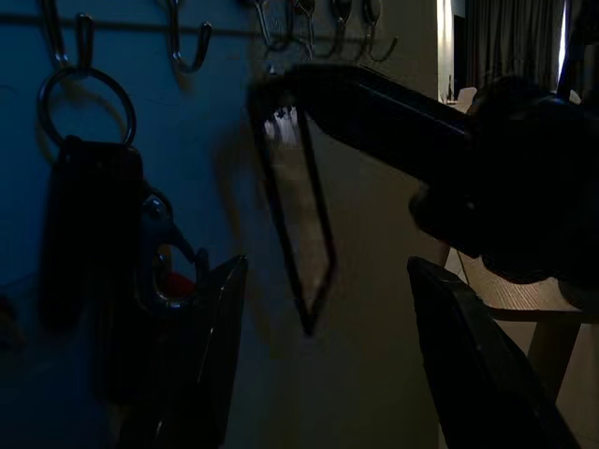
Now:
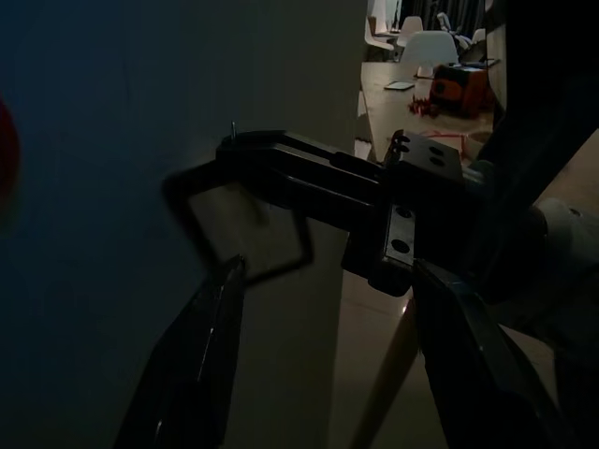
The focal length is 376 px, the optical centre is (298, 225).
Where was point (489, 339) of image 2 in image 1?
on the gripper
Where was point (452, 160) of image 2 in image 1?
moved
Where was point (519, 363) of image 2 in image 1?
on the gripper
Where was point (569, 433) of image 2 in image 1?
on the gripper
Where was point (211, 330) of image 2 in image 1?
on the gripper
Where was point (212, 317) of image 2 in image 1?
on the gripper
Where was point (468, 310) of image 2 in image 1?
on the gripper
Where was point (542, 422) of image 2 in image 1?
on the gripper
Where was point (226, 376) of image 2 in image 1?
on the gripper
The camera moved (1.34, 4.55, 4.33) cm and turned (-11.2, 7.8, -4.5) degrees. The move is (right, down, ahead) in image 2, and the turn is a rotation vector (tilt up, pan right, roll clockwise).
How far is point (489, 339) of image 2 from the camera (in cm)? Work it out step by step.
Same point in image 1: it moves with the camera, so can't triangulate
Depth by eye ≈ 7.3 cm
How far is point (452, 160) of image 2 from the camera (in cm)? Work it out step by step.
Same point in image 1: it moved, so can't triangulate
Depth by eye ≈ 14.7 cm
